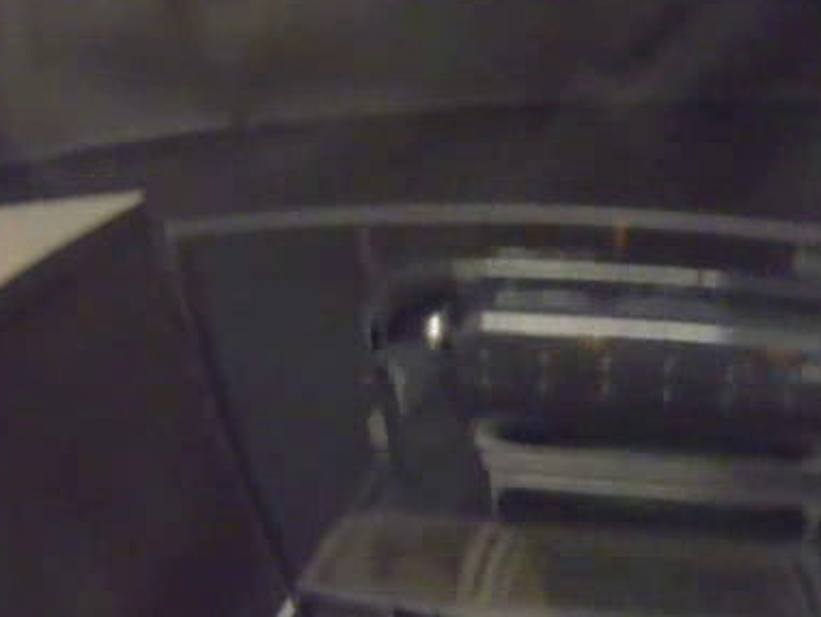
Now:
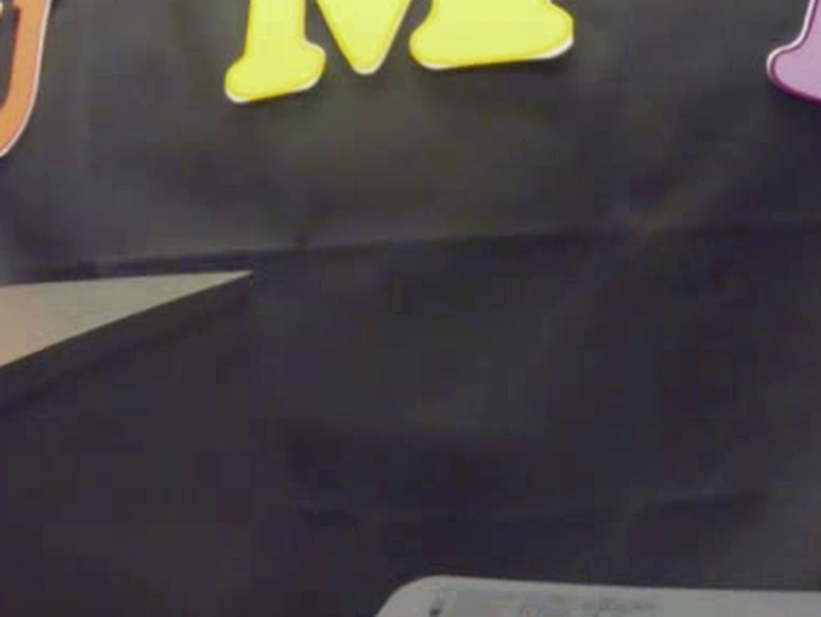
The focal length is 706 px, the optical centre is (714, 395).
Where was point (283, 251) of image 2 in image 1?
[218, 130]
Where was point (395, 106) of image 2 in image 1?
out of view
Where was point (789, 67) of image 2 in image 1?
out of view
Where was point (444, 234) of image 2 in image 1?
[392, 111]
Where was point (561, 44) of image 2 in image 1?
out of view
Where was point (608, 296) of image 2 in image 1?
[571, 178]
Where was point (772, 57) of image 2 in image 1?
out of view
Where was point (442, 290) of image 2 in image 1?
[389, 171]
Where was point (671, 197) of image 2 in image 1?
[646, 72]
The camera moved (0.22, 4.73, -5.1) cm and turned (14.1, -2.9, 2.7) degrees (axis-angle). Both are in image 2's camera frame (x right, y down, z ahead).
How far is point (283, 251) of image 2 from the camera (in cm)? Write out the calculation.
Same point in image 1: (218, 130)
Lens distortion: too large to triangulate
Depth by eye ≈ 60.9 cm
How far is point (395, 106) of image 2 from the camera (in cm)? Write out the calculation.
Same point in image 1: out of view, so can't triangulate
Depth by eye ≈ 55.5 cm
